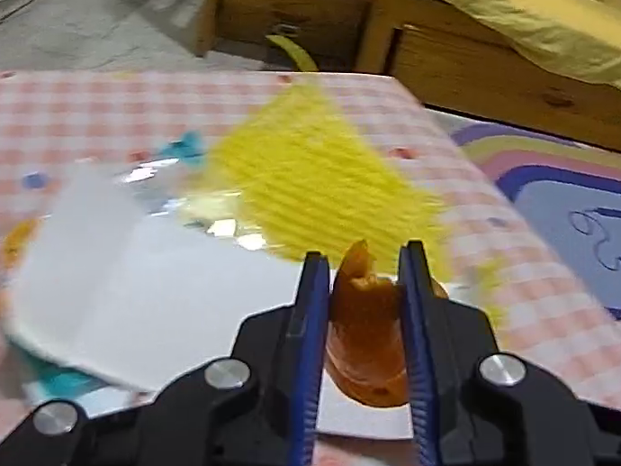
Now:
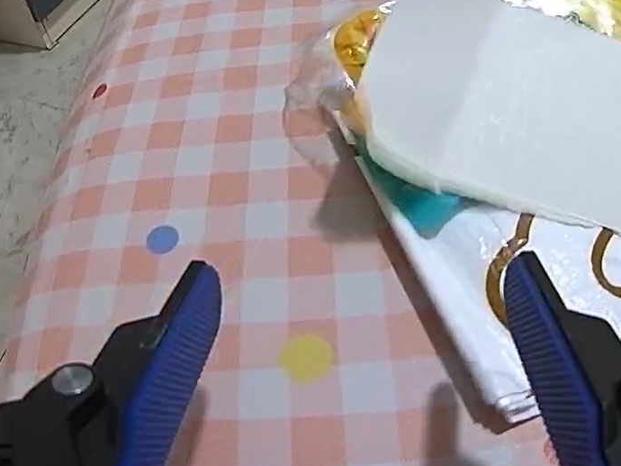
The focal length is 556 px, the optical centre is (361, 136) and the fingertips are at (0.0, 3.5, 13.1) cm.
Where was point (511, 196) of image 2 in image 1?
[123, 378]
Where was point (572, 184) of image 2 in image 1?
[171, 369]
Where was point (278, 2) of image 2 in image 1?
out of view
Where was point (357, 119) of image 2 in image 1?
[5, 315]
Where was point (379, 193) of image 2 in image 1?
[29, 371]
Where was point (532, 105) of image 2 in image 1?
[153, 303]
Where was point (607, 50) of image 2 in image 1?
[223, 254]
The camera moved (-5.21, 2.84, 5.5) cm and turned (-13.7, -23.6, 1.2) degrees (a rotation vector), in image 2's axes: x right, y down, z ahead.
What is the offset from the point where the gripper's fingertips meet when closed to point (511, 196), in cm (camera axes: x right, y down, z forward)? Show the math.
In image 1: (123, 378)
Lens distortion: too large to triangulate
Estimated depth ~ 17.4 cm
Right of the camera ~ 4.9 cm
Down from the camera ~ 1.9 cm
From the fingertips = (right, down, depth) - fingertips = (4.9, 1.9, 17.4) - (0.0, 3.5, 13.1) = (4.9, -1.6, 4.3) cm
Between the fingers? no
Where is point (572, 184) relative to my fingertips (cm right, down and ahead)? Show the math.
In image 1: (171, 369)
Lens distortion: too large to triangulate
Estimated depth ~ 17.6 cm
Right of the camera ~ 7.1 cm
Down from the camera ~ 1.6 cm
From the fingertips = (right, down, depth) - fingertips = (7.1, 1.6, 17.6) - (0.0, 3.5, 13.1) = (7.1, -1.9, 4.5) cm
Between the fingers? no
